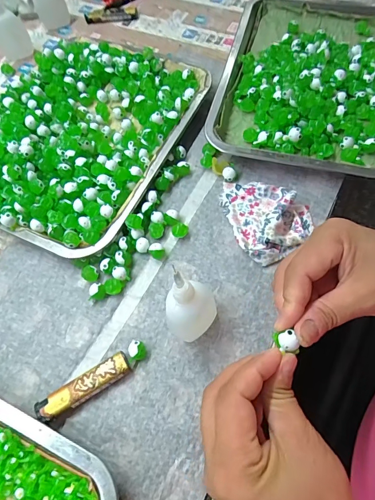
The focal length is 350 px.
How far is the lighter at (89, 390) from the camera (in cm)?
29.3
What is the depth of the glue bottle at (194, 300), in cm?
27.7
